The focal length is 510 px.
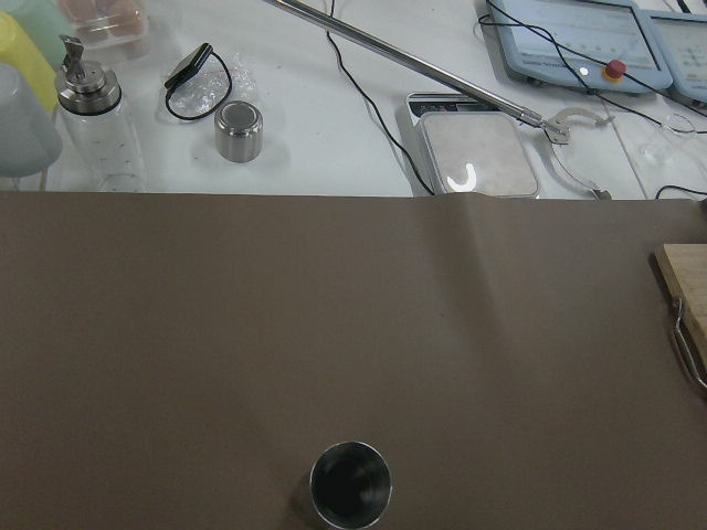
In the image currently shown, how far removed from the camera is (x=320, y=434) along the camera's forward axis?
41.0cm

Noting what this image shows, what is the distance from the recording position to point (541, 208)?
0.57 meters

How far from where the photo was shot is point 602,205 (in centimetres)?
58.9

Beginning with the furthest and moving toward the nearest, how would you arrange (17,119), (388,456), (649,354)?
(649,354)
(17,119)
(388,456)

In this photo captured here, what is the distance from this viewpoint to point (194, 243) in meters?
0.47

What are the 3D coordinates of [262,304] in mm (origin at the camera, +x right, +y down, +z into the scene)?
(-81, 32, 451)

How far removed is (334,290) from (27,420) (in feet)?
0.84

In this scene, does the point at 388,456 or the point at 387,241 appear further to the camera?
the point at 387,241

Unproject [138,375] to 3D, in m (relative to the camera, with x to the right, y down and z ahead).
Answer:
(-0.169, 0.085, 0.403)

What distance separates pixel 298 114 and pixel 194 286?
1.127 feet

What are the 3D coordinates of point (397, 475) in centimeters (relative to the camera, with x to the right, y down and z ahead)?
(3.4, 16.5, 40.8)

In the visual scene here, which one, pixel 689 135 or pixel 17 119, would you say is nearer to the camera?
pixel 17 119

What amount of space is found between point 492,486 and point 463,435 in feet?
0.15

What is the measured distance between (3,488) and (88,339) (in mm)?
115

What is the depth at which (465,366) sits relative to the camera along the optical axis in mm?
463

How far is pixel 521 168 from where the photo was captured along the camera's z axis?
68.2 centimetres

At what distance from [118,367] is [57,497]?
0.10 meters

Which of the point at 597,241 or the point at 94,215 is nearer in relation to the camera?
the point at 94,215

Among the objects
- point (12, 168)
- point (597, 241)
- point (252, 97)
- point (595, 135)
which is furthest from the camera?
point (595, 135)

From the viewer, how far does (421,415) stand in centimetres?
43.4

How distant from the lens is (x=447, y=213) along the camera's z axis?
0.53 metres

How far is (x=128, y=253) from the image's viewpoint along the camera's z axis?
448mm

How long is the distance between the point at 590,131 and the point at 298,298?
593mm
